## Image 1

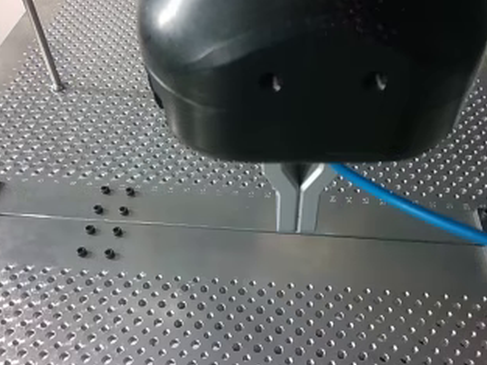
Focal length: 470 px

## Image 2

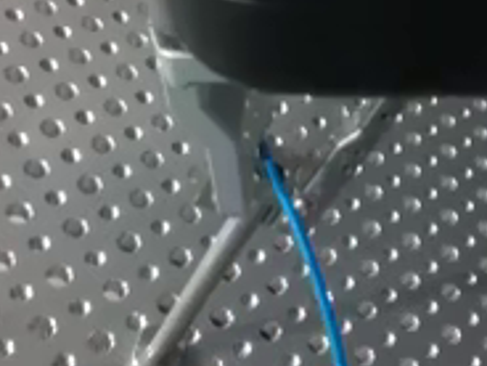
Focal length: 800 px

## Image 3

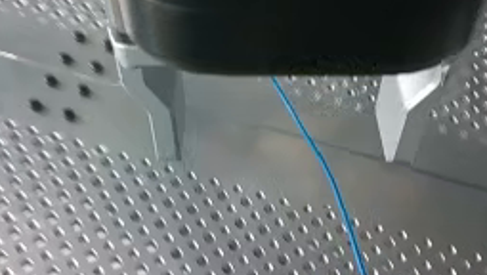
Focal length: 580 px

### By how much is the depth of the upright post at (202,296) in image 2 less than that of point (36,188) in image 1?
33.9 centimeters.

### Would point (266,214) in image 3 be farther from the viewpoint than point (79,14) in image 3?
No.

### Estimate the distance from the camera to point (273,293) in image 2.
Approximately 32.7 centimeters.

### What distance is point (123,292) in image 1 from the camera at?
Approximately 48.9 centimeters.

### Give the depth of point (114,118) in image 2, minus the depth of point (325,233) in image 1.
-19.6 centimeters.

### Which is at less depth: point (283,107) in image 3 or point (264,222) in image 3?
Point (264,222) in image 3.

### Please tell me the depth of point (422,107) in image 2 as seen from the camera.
Approximately 40.5 centimeters.

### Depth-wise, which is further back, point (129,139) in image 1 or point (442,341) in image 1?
Point (129,139) in image 1.

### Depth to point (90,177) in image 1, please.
Approximately 59.7 centimeters.

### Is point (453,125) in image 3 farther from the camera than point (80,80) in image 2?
Yes.

